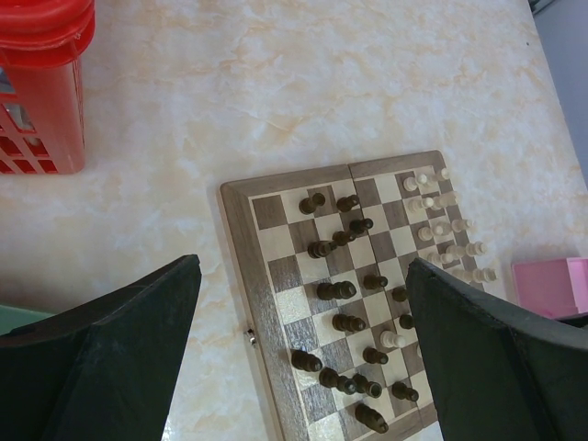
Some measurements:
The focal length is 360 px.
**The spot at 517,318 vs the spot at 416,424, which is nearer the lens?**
spot at 517,318

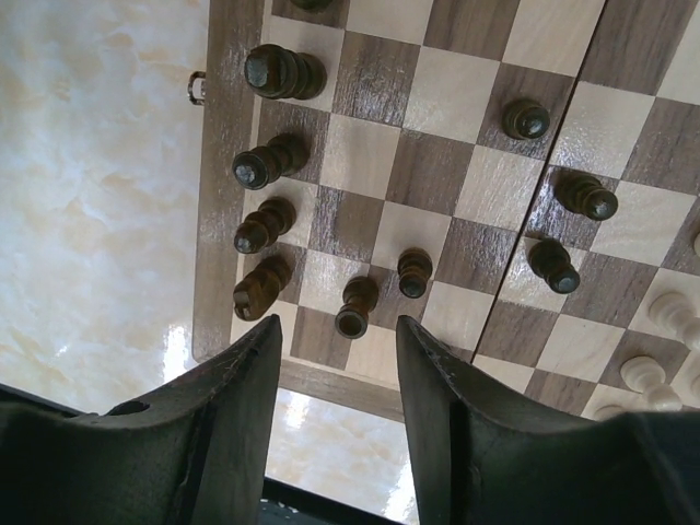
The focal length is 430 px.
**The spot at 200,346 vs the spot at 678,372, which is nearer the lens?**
spot at 678,372

